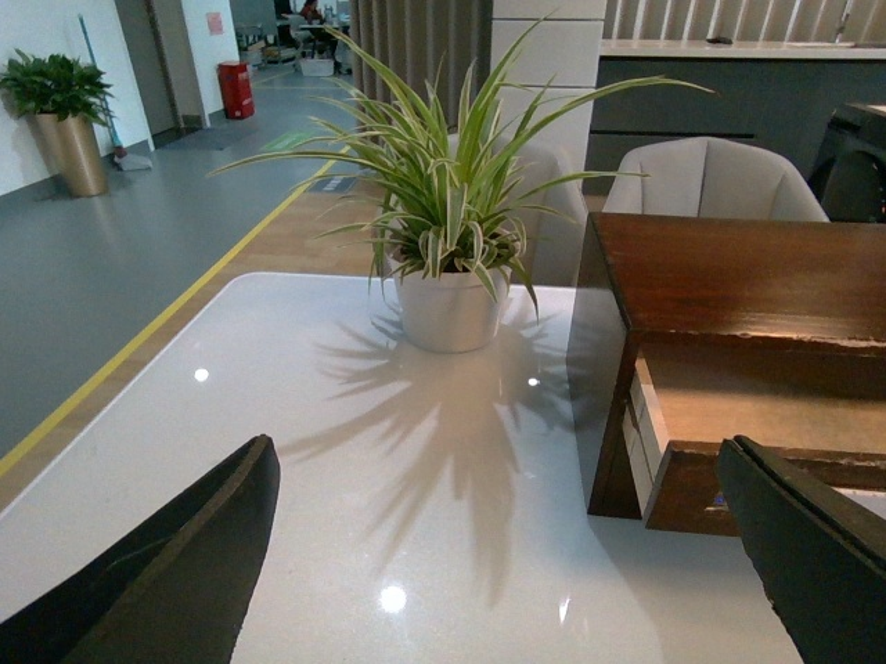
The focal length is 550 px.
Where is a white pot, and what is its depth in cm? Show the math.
Position in the image: (450, 314)
Opposite edges: (401, 313), (500, 310)
Apparent size = sqrt((500 - 401)^2 + (313 - 310)^2) = 99 px
Actual size: about 13.0 cm
Depth = focal length * actual size / apparent size = 550 * 13.0 / 99 = 72.2 cm
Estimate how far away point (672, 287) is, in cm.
45.7
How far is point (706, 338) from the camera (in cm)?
39.5
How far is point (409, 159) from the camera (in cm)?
64.6
